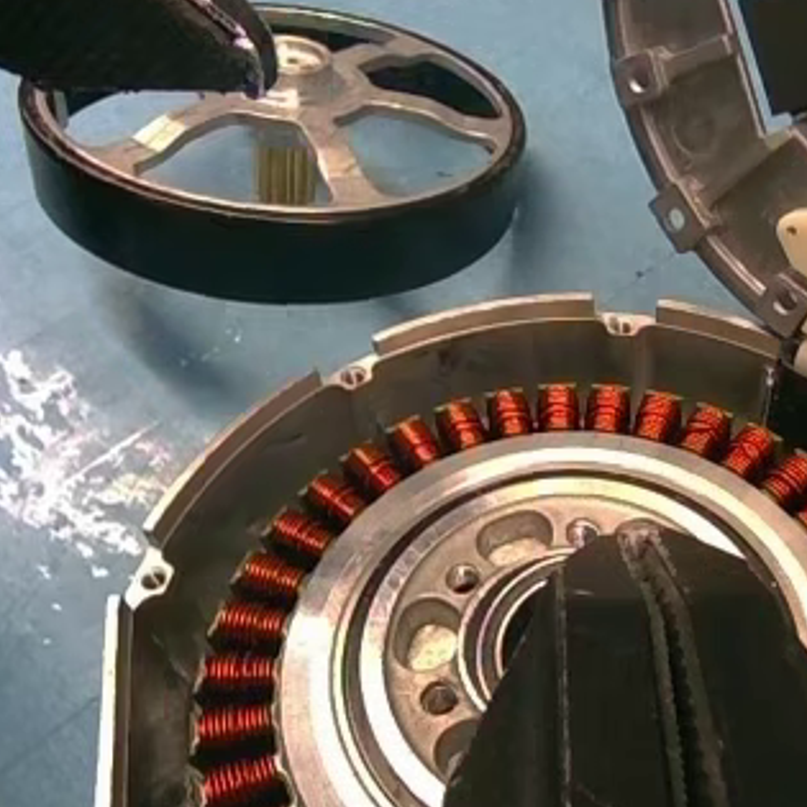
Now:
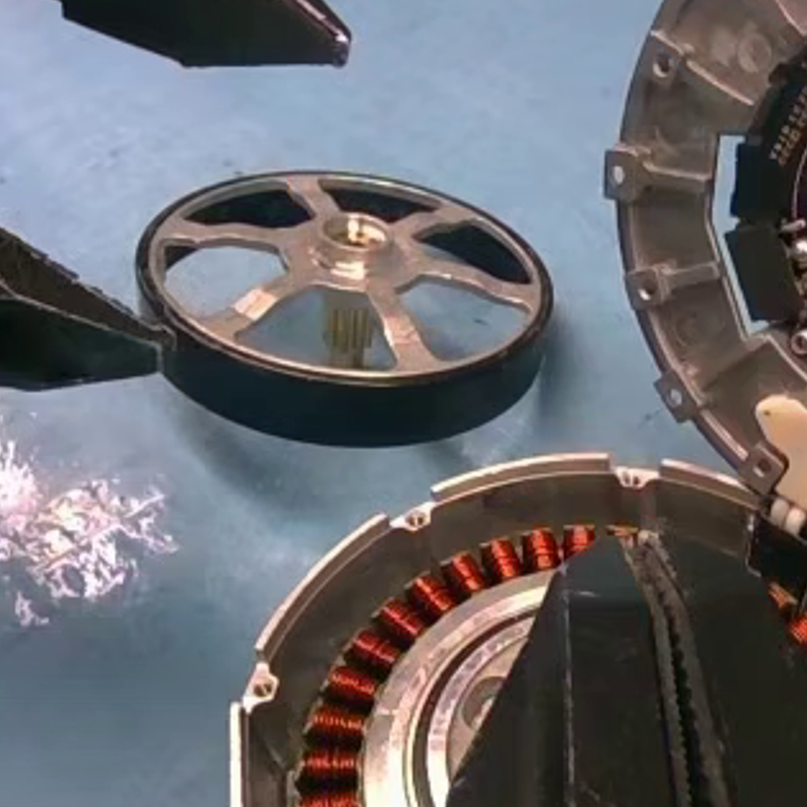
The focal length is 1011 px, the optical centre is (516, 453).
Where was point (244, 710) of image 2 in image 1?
[127, 606]
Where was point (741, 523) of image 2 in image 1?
[758, 377]
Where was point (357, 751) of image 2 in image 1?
[274, 657]
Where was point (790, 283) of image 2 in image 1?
out of view
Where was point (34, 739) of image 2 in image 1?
out of view
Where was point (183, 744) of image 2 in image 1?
[84, 660]
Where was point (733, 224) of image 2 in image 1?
out of view
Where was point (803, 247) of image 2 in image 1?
out of view
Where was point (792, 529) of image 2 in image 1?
out of view
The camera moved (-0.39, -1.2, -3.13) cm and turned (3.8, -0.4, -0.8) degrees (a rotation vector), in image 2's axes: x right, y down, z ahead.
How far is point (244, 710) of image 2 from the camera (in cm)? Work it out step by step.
In image 1: (127, 606)
Lens distortion: small
Corrected for the turn = (127, 606) rotated by (-3.8, 0.4, 0.8) degrees = (128, 669)
Parallax in x = 128 - 244 = -116 px
Pixels from centre = 128 - 516 = -388 px
Depth = (focal length · move right - pixels from centre · move ahead) / parallax = (1011 · (-0.39) - (-388) · (-3.13)) / (-116) = (-394.29 - 1214.44) / (-116) = -1608.73 / (-116) = 13.9 cm
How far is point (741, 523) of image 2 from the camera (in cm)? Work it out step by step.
In image 1: (758, 377)
Lens distortion: small
Corrected for the turn = (758, 377) rotated by (-3.8, 0.4, 0.8) degrees = (765, 448)
Parallax in y = 448 - 523 = -75 px
Pixels from centre = 448 - 453 = -5 px
Depth = (focal length · move down - pixels from centre · move ahead) / parallax = (1011 · (-1.2) - (-5) · (-3.13)) / (-75) = (-1213.2 - 15.65) / (-75) = -1228.85 / (-75) = 16.4 cm
